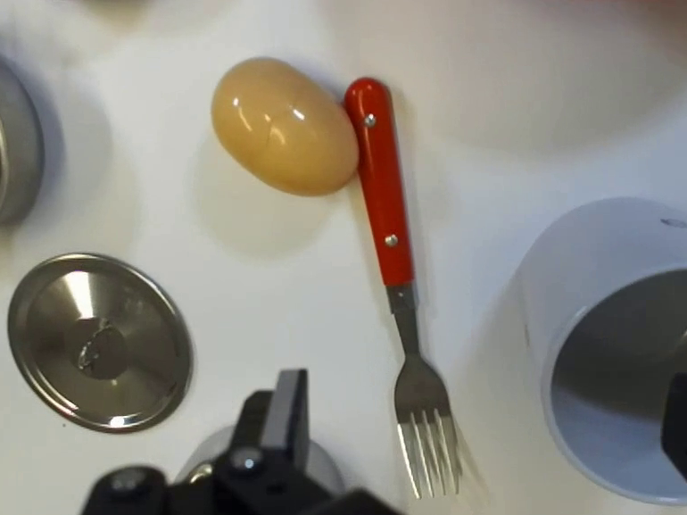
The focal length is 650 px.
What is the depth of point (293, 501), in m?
0.11
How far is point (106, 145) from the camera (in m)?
0.30
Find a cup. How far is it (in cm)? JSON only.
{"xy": [656, 302], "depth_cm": 27.6}
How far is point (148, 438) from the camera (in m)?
0.36
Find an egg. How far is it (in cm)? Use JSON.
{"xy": [283, 128], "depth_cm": 24.7}
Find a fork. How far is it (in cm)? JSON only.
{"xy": [426, 425], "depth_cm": 32.2}
